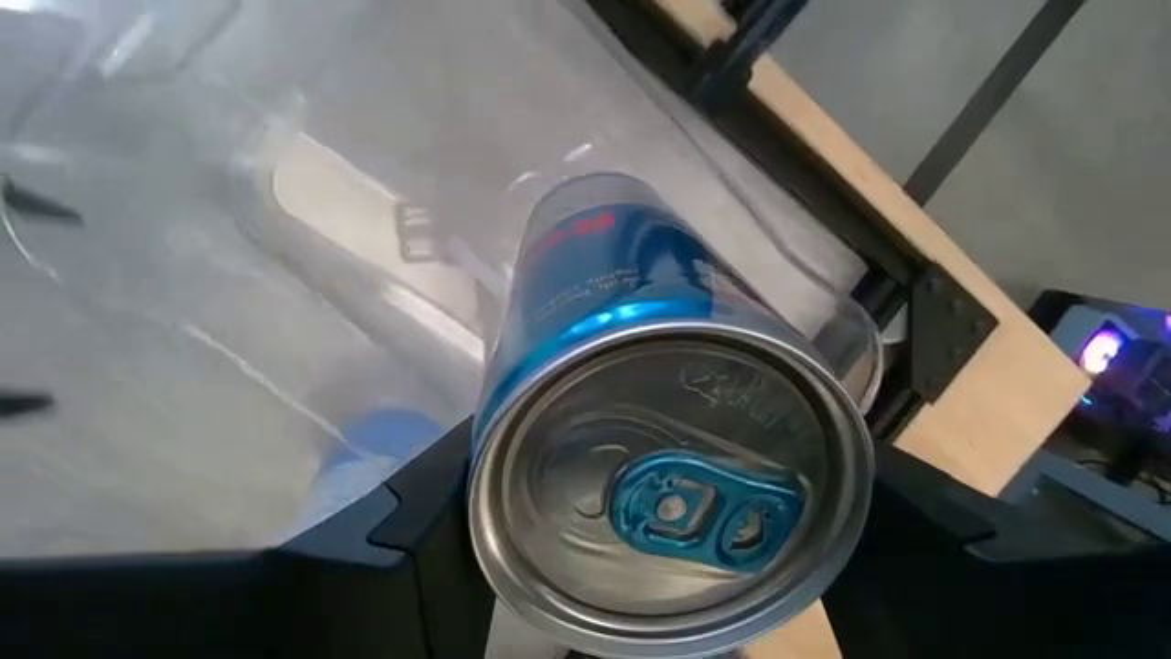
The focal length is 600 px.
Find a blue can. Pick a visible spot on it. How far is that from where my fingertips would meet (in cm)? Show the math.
Where the fingertips would meet: pixel (653, 432), depth: about 10.9 cm
Blue can: pixel (630, 396), depth: about 7.7 cm
Ahead = object depth - fingertip depth = 7.7 - 10.9 = -3.2 cm
Right of the fingertips: about -0.6 cm
Down from the fingertips: about -1.0 cm
Total distance = sqrt(ahead^2 + right^2 + down^2) = sqrt((-3.2)^2 + (-0.6)^2 + (-1.0)^2) = 3.4 cm
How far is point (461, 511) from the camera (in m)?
0.08
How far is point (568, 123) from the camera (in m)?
0.28
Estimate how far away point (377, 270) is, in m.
0.28
